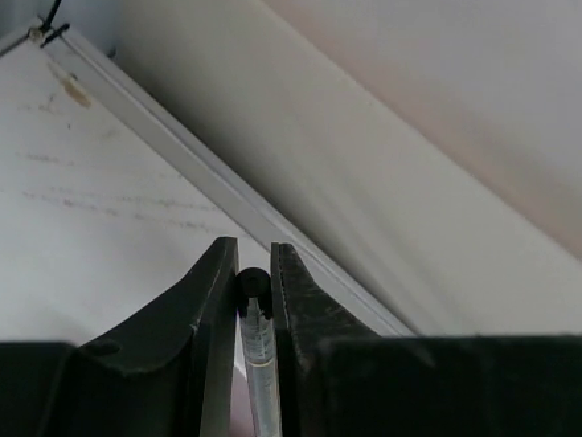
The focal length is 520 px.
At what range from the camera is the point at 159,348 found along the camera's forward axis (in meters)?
0.07

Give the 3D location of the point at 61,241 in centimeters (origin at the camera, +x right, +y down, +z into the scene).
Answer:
(-17.2, 1.7, 38.3)

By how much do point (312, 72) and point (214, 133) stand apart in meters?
0.16

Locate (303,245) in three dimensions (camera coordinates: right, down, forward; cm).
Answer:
(1.2, 2.6, 51.0)

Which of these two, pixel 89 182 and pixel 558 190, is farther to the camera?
pixel 89 182

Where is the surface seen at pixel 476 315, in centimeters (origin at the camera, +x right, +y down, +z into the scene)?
(16.0, 8.3, 45.3)

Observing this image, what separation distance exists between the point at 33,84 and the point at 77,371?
0.43 metres

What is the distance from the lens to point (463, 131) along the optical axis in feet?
1.12

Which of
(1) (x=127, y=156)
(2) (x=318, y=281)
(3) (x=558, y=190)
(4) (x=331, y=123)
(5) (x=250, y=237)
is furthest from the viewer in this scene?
(2) (x=318, y=281)

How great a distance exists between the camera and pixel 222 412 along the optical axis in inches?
4.48

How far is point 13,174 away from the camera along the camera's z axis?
0.38m

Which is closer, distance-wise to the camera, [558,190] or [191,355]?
[191,355]

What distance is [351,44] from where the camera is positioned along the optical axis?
0.34m

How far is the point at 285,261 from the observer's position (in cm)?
12.1

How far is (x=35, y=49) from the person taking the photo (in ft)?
1.36

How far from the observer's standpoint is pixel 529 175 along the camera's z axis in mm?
334

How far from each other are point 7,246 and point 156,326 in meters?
0.33

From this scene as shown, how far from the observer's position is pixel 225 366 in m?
0.11

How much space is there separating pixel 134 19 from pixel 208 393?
45.4cm

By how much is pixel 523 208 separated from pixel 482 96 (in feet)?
0.29

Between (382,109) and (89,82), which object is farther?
(89,82)

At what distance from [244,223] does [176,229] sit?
0.07 meters

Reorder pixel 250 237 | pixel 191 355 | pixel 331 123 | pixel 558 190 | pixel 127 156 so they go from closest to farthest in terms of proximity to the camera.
pixel 191 355 < pixel 558 190 < pixel 331 123 < pixel 127 156 < pixel 250 237
